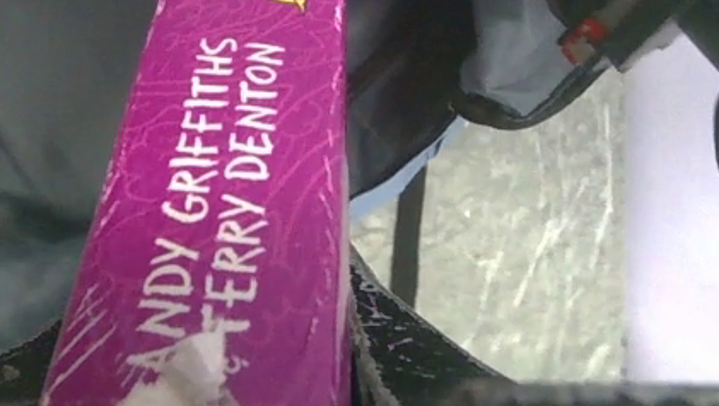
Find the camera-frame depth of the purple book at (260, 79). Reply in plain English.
It's about 2.9in away.

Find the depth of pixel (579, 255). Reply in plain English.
It's about 26.6in away.

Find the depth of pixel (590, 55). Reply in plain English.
It's about 9.3in away.

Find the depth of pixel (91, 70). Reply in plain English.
It's about 12.0in away.

